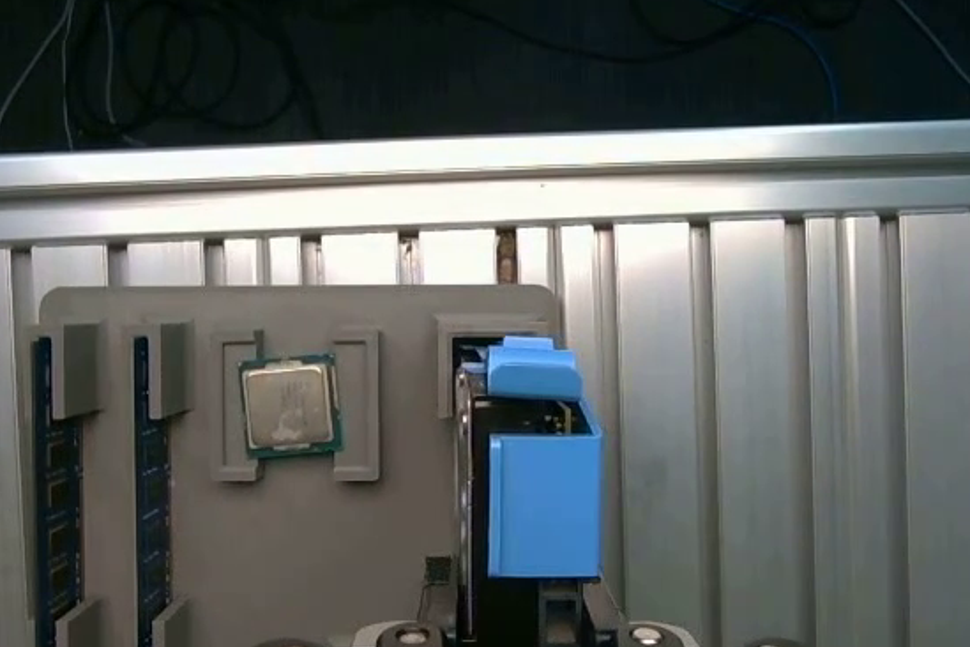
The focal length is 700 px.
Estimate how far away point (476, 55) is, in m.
1.120
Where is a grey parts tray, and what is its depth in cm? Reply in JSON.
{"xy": [297, 547], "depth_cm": 27.8}
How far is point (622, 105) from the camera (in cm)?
112.7
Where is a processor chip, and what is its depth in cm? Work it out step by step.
Position in the image: (290, 405)
Endpoints: (286, 358), (295, 453)
Apparent size = √((295 - 286)² + (453 - 358)²) = 95 px
Actual size ≈ 3.7 cm
Distance from the camera = focal length × actual size / apparent size = 700 × 3.7 / 95 = 27.3 cm
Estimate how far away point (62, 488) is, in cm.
26.5
